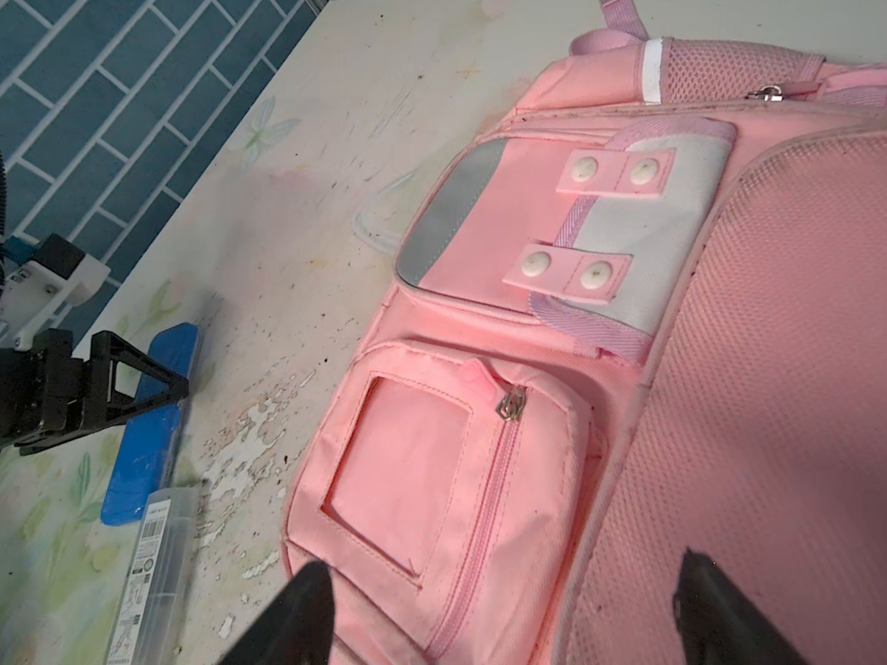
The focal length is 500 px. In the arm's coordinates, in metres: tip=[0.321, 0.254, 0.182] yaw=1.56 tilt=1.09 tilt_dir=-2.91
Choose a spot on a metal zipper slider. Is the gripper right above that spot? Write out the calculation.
Metal zipper slider: pixel (512, 408)
Spot straight below the gripper: (593, 601)
Error right in the picture ≈ -0.032 m
Error up in the picture ≈ 0.067 m
Picture right, in the arm's axes = (cos(yaw), sin(yaw)) = (cos(1.56), sin(1.56)) = (0.011, 1.000)
Picture up, in the arm's axes = (-sin(yaw), cos(yaw)) = (-1.000, 0.011)
Move = error right × picture right + error up × picture up = -0.032 × (0.011, 1.000) + 0.067 × (-1.000, 0.011) = (-0.067, -0.031) m
New position = tip + move = (0.321, 0.254) + (-0.067, -0.031) = (0.254, 0.223) m
Length of the move = √((-0.067)² + (-0.031)²) = 0.074 m
Lined up (within 0.02 m)? 0.074 ≥ 0.02, so no
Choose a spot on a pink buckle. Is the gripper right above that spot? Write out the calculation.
Pink buckle: pixel (566, 272)
Spot straight below the gripper: (593, 601)
Error right in the picture ≈ -0.004 m
Error up in the picture ≈ 0.125 m
Picture right, in the arm's axes = (cos(yaw), sin(yaw)) = (cos(1.56), sin(1.56)) = (0.011, 1.000)
Picture up, in the arm's axes = (-sin(yaw), cos(yaw)) = (-1.000, 0.011)
Move = error right × picture right + error up × picture up = -0.004 × (0.011, 1.000) + 0.125 × (-1.000, 0.011) = (-0.125, -0.003) m
New position = tip + move = (0.321, 0.254) + (-0.125, -0.003) = (0.196, 0.251) m
Length of the move = √((-0.125)² + (-0.003)²) = 0.125 m
Lined up (within 0.02 m)? 0.125 ≥ 0.02, so no
